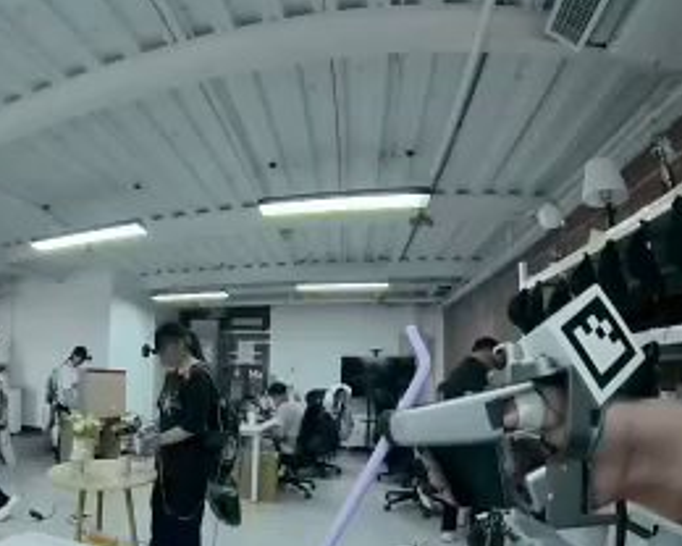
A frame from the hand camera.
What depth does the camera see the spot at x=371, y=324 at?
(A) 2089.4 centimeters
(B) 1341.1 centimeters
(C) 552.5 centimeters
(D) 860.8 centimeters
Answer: (C)
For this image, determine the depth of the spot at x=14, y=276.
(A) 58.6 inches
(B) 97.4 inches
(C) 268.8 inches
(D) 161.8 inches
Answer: (D)
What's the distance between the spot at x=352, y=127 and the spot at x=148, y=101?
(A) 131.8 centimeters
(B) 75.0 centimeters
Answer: (A)
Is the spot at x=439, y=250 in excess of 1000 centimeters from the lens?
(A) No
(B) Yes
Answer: (A)
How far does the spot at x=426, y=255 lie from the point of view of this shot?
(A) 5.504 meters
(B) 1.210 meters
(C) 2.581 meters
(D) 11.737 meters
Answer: (A)
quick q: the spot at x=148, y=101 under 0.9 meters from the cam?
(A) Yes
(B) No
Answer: (B)
